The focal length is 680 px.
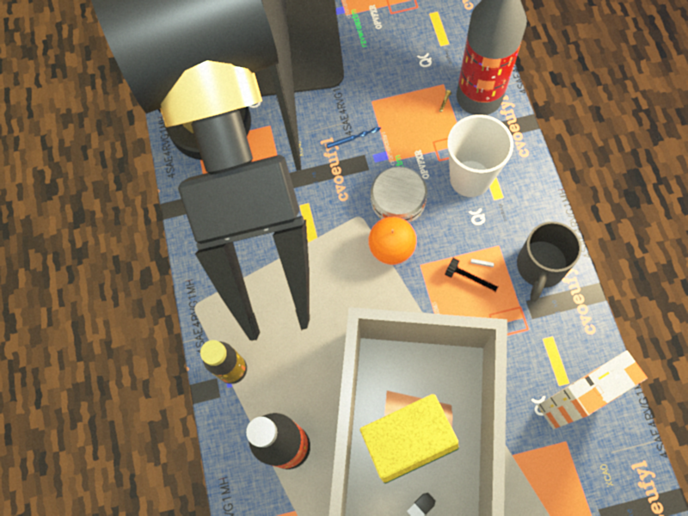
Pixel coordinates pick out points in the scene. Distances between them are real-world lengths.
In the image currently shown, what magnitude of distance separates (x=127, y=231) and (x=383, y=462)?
4.749 ft

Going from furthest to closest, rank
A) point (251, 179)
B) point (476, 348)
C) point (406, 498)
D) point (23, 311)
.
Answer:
point (23, 311), point (476, 348), point (406, 498), point (251, 179)

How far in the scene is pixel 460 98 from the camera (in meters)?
1.081

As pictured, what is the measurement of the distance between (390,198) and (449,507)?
440 mm

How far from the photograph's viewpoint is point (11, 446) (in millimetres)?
1839

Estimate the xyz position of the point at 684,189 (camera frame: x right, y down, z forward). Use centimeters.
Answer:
(99.5, -20.0, 198.4)

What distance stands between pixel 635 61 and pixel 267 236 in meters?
1.618

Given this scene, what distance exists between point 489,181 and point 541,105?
1.236 m

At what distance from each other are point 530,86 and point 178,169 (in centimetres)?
139.9

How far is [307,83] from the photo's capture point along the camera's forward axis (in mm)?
1115

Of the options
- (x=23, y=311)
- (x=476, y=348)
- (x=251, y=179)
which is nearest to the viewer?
(x=251, y=179)

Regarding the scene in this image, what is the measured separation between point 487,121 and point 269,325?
1.409ft

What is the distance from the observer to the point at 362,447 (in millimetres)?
923

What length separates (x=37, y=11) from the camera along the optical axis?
232.3cm

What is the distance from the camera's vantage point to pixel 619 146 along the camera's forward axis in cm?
204.1

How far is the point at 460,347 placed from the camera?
96.2 cm

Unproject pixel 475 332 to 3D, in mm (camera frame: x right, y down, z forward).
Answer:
(169, 96, 877)

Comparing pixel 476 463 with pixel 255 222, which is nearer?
pixel 255 222

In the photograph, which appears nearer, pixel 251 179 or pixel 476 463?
pixel 251 179

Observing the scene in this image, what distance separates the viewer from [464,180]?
98.0 centimetres

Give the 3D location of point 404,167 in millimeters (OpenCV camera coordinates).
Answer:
(92, -138, 1031)

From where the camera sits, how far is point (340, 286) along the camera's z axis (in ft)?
3.294
